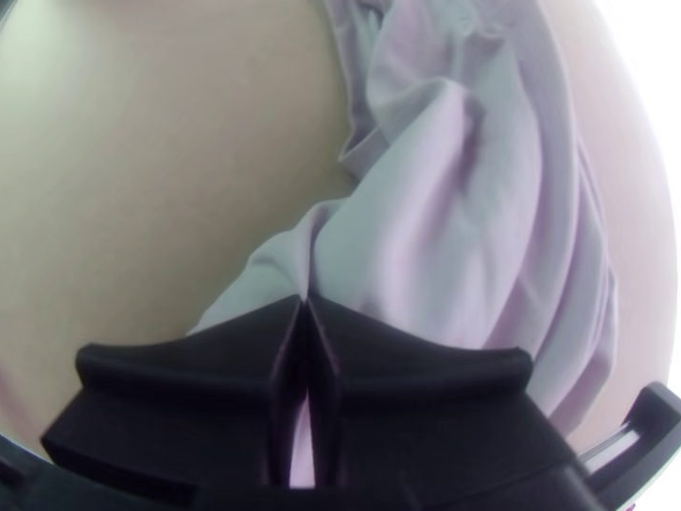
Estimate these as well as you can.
Q1. What depth does the camera see the surface at 155,195 at in inches? Roughly is fine.
A1. Approx. 6 inches.

Q2. In three-dimensional space, how far apart are the surface at 253,165 and the surface at 155,195 in inches? Roughly is fine.
A2. Approx. 2 inches.

Q3. What distance is the surface at 253,165 from the camera at in inches? Roughly is fine.
A3. Approx. 6 inches.

Q4. How much farther from the viewer is the surface at 271,88 than the surface at 450,249 in inches? Roughly is fine.
A4. Approx. 2 inches.

